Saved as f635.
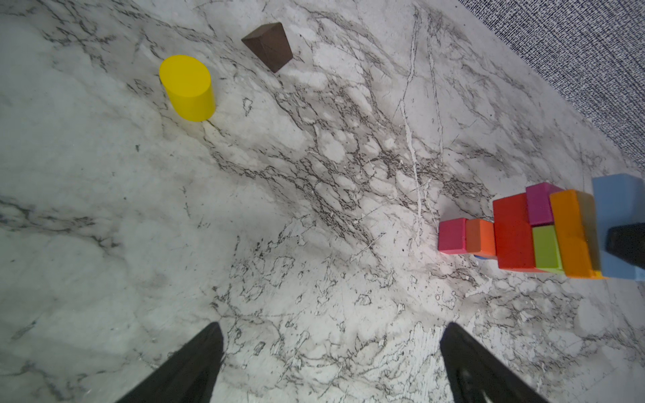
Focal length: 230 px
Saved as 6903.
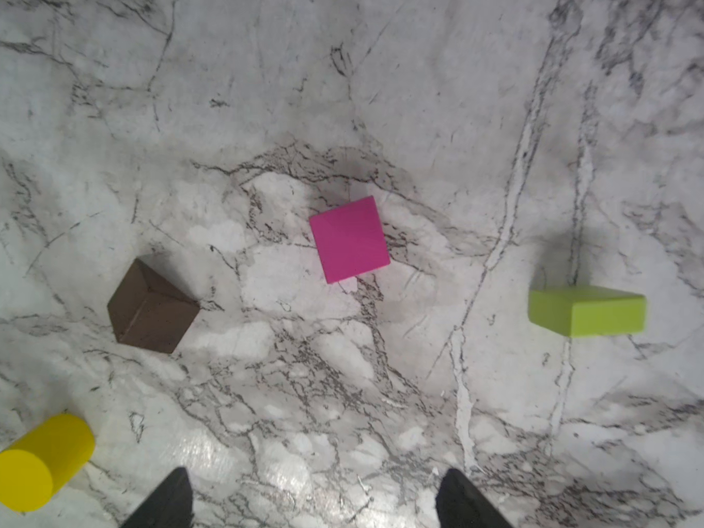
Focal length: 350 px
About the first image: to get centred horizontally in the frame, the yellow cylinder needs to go right.
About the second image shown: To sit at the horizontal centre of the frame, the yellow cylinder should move right.
